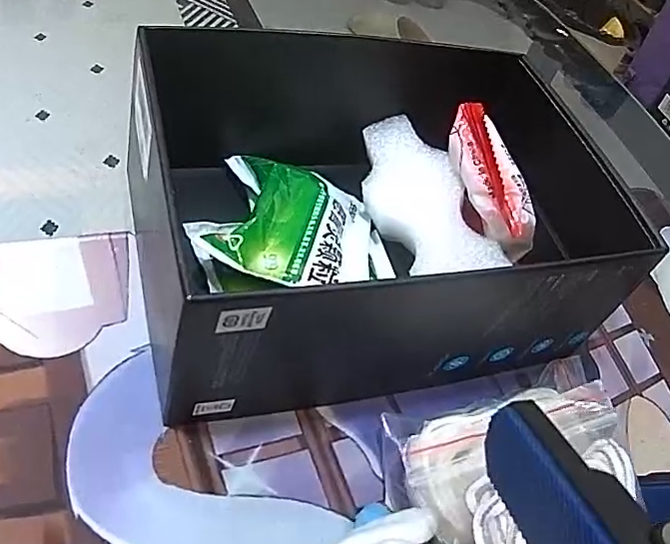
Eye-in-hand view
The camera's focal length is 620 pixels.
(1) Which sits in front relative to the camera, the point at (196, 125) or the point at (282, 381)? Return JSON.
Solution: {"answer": "point at (282, 381)"}
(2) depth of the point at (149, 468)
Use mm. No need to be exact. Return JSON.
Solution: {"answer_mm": 179}
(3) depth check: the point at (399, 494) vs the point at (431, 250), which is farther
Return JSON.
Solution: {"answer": "point at (431, 250)"}
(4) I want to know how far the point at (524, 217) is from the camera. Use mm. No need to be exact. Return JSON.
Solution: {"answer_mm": 233}
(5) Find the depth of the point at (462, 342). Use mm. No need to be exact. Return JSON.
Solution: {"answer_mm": 203}
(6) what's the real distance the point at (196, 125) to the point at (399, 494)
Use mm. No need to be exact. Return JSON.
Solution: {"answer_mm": 161}
